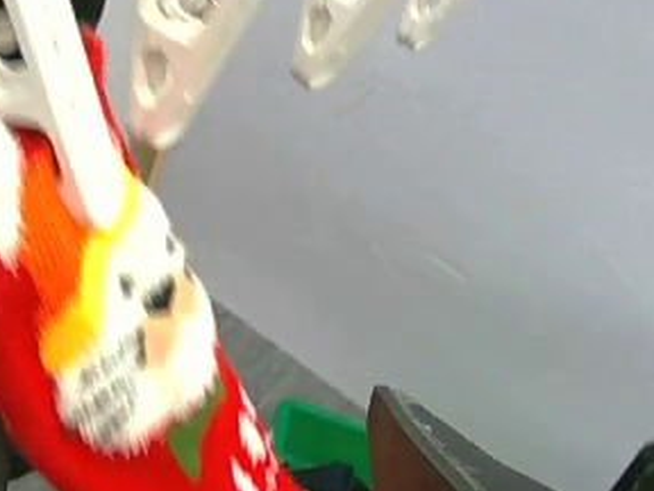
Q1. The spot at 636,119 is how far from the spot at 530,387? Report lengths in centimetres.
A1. Approximately 27.2 centimetres.

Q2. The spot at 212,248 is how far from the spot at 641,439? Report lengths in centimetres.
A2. Approximately 48.5 centimetres.

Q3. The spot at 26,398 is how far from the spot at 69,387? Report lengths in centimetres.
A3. Approximately 0.7 centimetres.

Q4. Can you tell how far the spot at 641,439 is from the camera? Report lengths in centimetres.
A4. Approximately 85.3 centimetres.

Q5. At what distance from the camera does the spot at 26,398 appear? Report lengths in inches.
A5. Approximately 5.6 inches.

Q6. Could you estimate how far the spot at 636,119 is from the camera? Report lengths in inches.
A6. Approximately 30.3 inches.

